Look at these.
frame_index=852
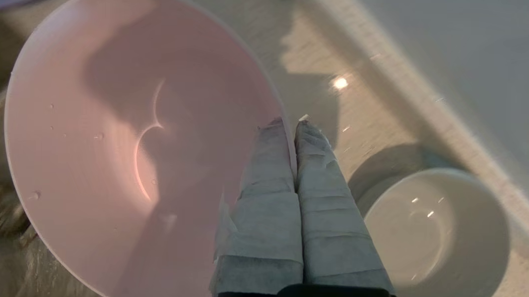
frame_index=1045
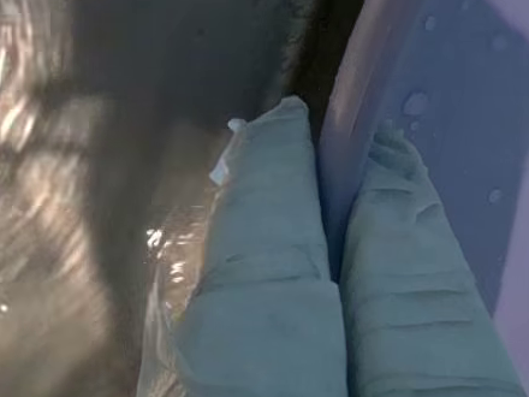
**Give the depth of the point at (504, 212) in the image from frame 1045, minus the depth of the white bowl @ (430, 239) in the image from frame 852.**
-10.7 centimetres

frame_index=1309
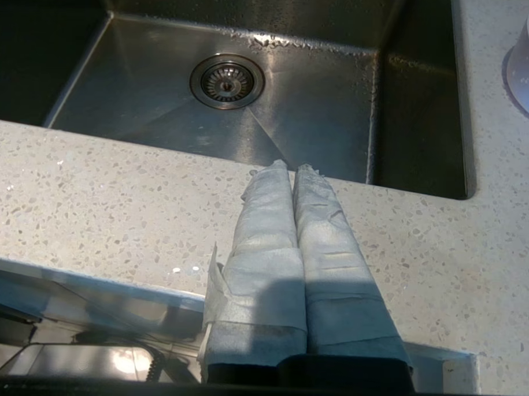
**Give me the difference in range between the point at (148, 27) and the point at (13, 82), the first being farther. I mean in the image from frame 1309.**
18.5 centimetres

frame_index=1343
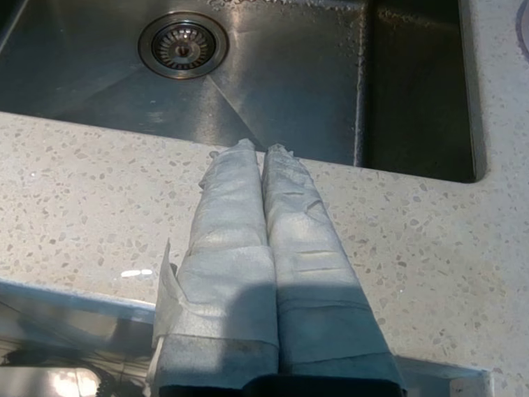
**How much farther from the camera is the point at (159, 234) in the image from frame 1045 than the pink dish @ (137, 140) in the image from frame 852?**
33.8 centimetres

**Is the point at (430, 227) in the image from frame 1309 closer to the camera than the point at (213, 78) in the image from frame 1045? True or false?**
true

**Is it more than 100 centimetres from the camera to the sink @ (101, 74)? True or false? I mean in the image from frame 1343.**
false

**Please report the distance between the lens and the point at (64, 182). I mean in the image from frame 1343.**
23.3 centimetres

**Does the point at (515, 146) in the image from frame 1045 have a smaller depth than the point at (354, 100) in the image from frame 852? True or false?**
true

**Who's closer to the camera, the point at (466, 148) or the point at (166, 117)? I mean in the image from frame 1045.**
the point at (466, 148)

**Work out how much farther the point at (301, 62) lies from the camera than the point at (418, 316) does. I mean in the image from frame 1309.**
41.3 centimetres

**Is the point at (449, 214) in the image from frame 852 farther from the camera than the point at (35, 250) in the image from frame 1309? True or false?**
true

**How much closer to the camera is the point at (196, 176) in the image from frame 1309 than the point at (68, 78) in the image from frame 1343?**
31.2 centimetres

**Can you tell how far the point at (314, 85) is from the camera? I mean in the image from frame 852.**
26.3 centimetres

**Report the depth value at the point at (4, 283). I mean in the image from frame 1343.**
21.1 centimetres

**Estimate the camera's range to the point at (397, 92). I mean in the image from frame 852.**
25.0 centimetres

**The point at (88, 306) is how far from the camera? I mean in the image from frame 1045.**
50.0 centimetres

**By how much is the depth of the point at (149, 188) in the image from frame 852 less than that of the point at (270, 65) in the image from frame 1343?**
41.8 centimetres

